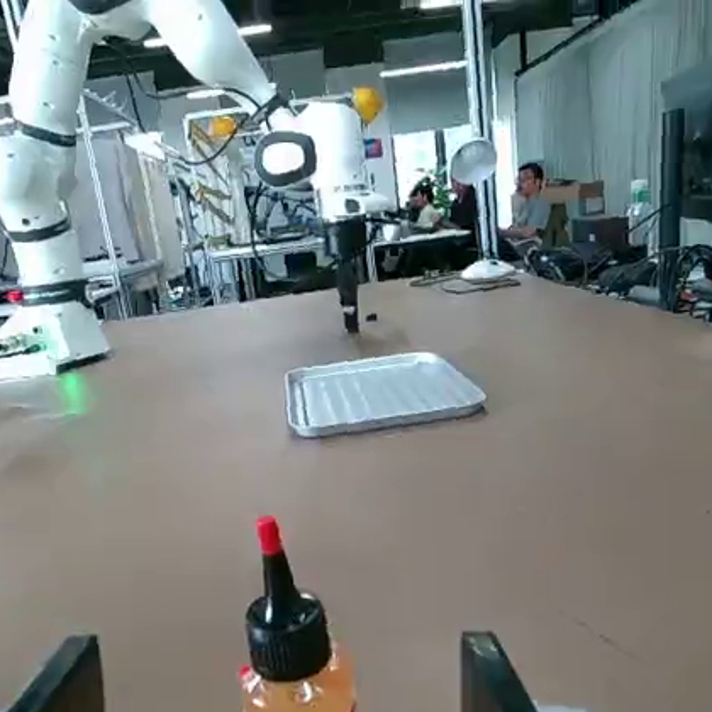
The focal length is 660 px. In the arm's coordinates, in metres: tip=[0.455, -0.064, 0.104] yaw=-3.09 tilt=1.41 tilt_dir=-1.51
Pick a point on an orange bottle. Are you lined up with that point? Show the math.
Orange bottle: at (299, 678)
Going straight down, the gripper lands: below the image
Offset right in the image ≈ -0.001 m
Offset up in the image ≈ 0.018 m
Image right, in the arm's axes = (cos(yaw), sin(yaw)) = (cos(-3.09), sin(-3.09)) = (-0.999, -0.052)
Image up, in the arm's axes = (-sin(yaw), cos(yaw)) = (0.052, -0.999)
Move = offset right × image right + offset up × image up = -0.001 × (-0.999, -0.052) + 0.018 × (0.052, -0.999) = (0.002, -0.018) m
New position = tip + move = (0.455, -0.064) + (0.002, -0.018) = (0.457, -0.082) m
Length of the move = √(0.002² + (-0.018)²) = 0.018 m
Lined up (within 0.02 m)? 0.018 < 0.02, so yes
